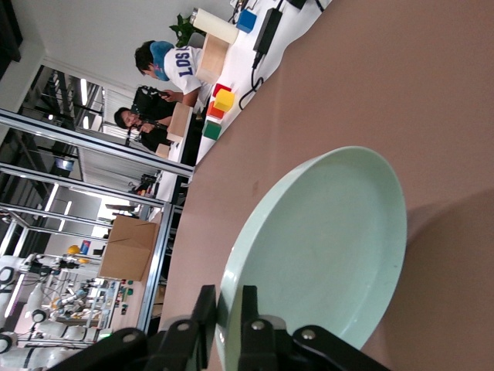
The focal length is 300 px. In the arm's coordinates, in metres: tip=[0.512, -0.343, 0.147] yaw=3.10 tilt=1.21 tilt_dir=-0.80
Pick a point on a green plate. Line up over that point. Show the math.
Green plate: pixel (319, 246)
Spot straight below the gripper: (418, 323)
Gap right in the picture ≈ 0.008 m, ignoring height (the point only appears left of the landing spot because of the viewpoint)
Gap up in the picture ≈ 0.042 m
Picture right, in the arm's axes = (cos(yaw), sin(yaw)) = (cos(3.10), sin(3.10)) = (-0.999, 0.042)
Picture up, in the arm's axes = (-sin(yaw), cos(yaw)) = (-0.042, -0.999)
Move = gap right · picture right + gap up · picture up = 0.008 · (-0.999, 0.042) + 0.042 · (-0.042, -0.999) = (-0.010, -0.042) m
New position = tip + move = (0.512, -0.343) + (-0.010, -0.042) = (0.502, -0.385) m
Distance to move = √((-0.010)² + (-0.042)²) = 0.043 m
Lined up to begin with (within 0.02 m)? 0.043 ≥ 0.02, so no
